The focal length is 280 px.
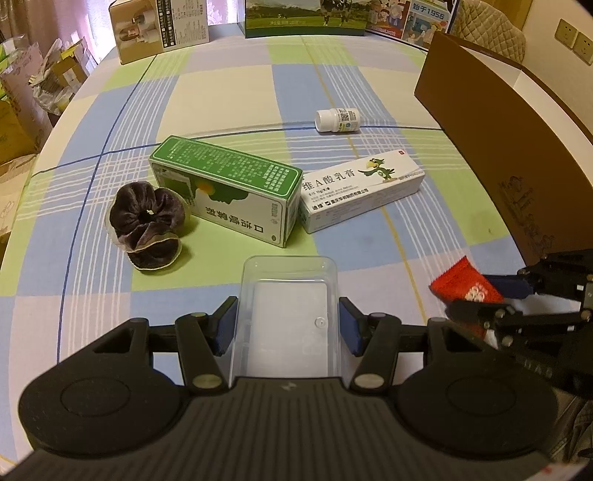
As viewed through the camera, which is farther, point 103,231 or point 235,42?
point 235,42

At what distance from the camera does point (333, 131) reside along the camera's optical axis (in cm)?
29.3

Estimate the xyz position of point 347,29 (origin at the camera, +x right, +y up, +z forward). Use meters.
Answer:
(0.128, 0.452, 0.471)

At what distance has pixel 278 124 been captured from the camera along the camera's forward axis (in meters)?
0.29

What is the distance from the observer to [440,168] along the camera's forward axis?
277mm

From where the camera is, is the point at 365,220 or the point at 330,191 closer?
the point at 330,191

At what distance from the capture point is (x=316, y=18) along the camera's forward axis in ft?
1.43

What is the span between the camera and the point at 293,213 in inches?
7.67

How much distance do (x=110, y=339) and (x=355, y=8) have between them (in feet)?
2.16

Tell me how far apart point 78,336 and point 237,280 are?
0.460 feet

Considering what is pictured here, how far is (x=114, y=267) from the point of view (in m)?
0.19

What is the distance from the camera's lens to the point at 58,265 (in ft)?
0.61

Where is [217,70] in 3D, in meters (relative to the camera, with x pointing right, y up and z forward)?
(-0.110, 0.254, 0.361)

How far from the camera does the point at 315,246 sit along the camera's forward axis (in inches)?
8.45

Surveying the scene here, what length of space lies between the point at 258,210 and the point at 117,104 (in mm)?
317

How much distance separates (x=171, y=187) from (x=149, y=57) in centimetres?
40.1

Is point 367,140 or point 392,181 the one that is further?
point 367,140

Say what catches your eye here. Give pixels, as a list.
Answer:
- clear box (287,296)
